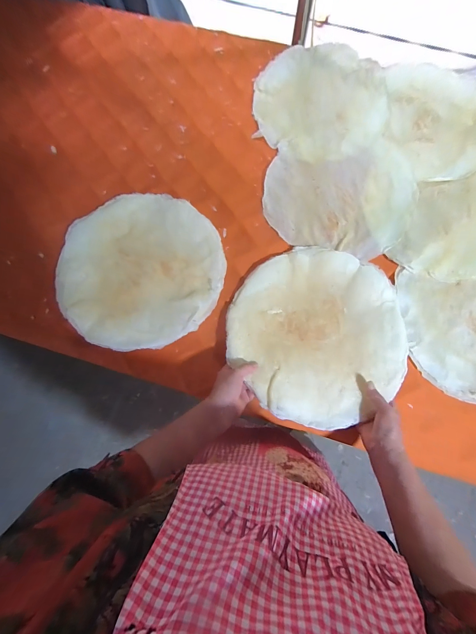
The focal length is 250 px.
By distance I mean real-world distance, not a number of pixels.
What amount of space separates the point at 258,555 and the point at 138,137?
882 mm

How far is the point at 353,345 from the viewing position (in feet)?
1.758

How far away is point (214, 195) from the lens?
25.69 inches

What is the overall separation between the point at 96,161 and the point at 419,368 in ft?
3.016

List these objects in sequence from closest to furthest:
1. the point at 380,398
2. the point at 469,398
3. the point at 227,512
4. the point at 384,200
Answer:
the point at 227,512 < the point at 380,398 < the point at 469,398 < the point at 384,200

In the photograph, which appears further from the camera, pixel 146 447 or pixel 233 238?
pixel 233 238

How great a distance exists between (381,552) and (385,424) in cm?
23.3

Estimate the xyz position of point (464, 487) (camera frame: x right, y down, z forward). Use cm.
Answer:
(108.0, 81.5, 121.6)

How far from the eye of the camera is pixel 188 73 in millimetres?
720

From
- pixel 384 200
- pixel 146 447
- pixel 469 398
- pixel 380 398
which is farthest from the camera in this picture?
pixel 384 200

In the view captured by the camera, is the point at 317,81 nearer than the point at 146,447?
No

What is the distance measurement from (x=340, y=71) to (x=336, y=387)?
0.838 meters

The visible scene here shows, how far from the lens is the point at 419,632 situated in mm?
184

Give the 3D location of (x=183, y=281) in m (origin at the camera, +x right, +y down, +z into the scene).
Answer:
(-0.123, -0.080, 0.579)

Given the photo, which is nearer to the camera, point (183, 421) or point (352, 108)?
point (183, 421)

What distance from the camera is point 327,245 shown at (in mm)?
611

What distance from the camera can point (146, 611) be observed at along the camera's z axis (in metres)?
0.169

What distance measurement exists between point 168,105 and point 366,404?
0.897 meters

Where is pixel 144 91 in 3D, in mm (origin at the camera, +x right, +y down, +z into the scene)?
(-260, -629, 710)

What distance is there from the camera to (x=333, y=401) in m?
0.496

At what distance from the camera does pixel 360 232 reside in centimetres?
61.2

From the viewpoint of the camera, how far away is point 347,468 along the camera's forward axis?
3.947ft

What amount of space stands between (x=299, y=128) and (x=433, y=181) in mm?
362
